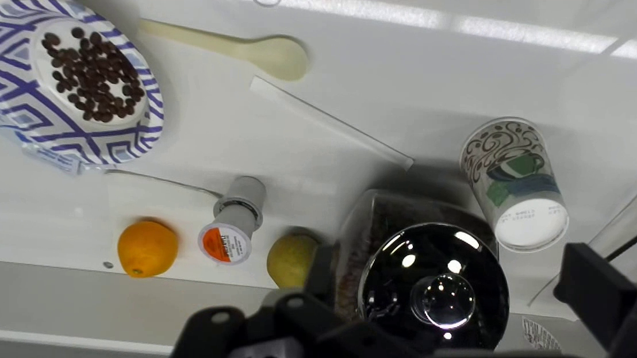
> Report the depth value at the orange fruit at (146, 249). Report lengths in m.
0.466 metres
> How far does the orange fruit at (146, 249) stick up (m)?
0.063 metres
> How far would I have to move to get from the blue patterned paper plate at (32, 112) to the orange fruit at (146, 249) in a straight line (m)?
0.167 metres
